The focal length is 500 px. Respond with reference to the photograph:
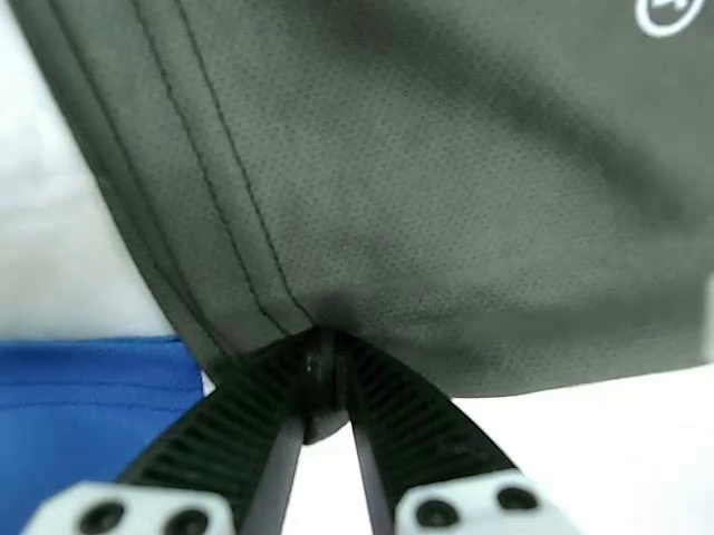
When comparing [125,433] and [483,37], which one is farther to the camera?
[125,433]

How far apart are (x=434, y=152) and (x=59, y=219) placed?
78mm

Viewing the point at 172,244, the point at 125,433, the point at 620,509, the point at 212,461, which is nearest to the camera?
the point at 212,461

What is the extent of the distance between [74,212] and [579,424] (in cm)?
13.3

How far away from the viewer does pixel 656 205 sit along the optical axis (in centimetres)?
10.7

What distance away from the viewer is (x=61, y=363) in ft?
0.384

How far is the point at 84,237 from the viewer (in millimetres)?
106

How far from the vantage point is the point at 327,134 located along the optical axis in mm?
96

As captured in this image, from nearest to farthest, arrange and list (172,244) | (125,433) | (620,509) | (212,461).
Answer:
1. (212,461)
2. (172,244)
3. (125,433)
4. (620,509)

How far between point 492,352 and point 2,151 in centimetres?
11.1

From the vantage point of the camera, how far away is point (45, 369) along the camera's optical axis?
0.117m

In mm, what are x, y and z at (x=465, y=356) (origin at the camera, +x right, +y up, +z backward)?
(26, -21, -120)

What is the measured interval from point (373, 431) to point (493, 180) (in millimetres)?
56

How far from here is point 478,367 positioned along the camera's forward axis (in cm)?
12.0

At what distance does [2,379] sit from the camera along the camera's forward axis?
0.384 ft

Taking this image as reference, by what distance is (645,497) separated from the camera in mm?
151

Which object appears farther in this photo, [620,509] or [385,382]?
[620,509]

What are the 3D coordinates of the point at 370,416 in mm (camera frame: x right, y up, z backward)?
(3, -27, -91)

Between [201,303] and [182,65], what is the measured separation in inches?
1.97

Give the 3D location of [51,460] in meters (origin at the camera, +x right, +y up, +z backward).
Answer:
(-0.076, -0.048, -0.126)

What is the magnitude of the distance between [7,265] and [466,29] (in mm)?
104

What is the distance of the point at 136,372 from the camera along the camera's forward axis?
119 millimetres

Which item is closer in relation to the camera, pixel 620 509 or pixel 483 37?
pixel 483 37
